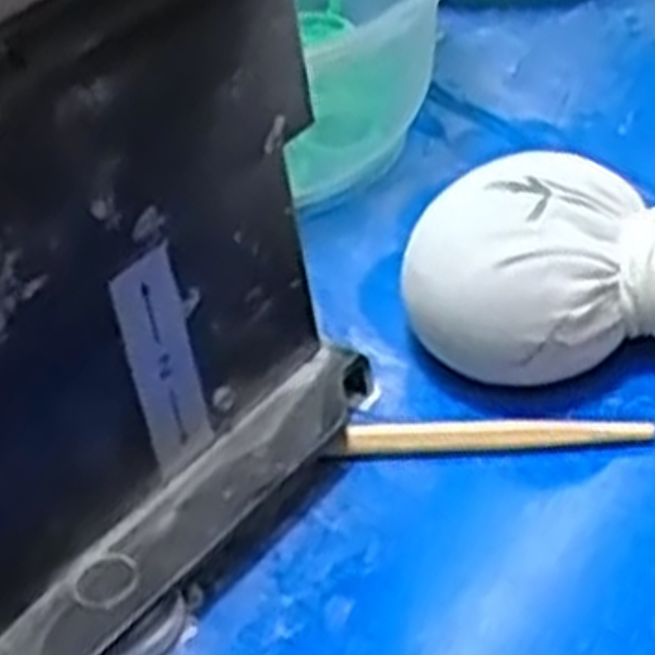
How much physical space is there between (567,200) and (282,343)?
2.80 inches

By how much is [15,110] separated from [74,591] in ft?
0.316

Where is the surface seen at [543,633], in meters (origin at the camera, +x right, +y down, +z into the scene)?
(0.041, 0.059, 0.260)

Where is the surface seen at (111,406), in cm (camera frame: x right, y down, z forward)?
(-4.0, 1.5, 26.4)

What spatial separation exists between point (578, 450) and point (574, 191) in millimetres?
59

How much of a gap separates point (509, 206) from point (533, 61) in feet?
0.435

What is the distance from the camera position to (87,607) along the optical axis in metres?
0.263

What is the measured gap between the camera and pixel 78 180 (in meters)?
0.232

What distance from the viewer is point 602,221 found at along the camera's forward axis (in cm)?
30.4

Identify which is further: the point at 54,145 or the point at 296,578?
the point at 296,578

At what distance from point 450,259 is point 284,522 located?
6.7 cm

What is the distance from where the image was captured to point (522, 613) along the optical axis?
26.5 cm

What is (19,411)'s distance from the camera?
0.797ft

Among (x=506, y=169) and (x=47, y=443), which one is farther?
(x=506, y=169)

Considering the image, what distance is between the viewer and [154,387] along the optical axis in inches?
10.70

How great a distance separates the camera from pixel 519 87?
0.414 metres

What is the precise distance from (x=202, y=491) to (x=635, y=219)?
0.114 m

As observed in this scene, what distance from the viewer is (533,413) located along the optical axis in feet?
0.998

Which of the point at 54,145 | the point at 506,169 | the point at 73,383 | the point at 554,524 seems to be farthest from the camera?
the point at 506,169

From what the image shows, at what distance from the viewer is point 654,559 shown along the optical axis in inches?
10.59

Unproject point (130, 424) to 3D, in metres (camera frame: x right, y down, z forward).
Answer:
(-0.038, 0.019, 0.270)

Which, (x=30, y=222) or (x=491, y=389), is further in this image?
(x=491, y=389)

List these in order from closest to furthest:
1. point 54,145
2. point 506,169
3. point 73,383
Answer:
point 54,145 < point 73,383 < point 506,169
